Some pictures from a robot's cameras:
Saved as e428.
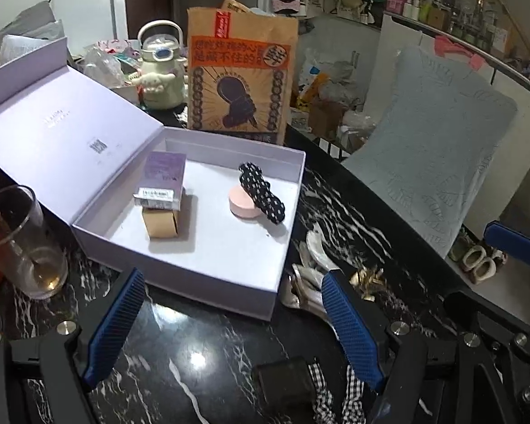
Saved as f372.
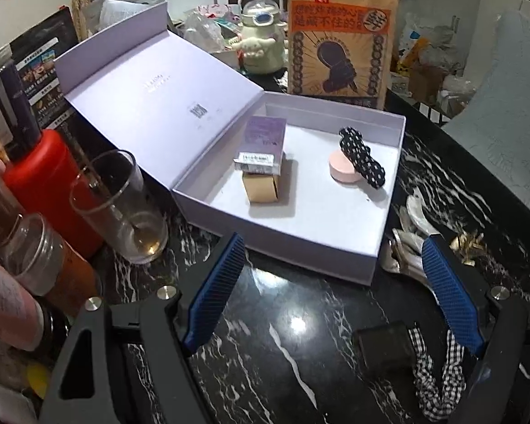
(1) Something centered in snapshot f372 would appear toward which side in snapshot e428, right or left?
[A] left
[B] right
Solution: [A] left
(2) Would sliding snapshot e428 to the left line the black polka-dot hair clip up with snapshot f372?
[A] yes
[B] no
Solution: [B] no
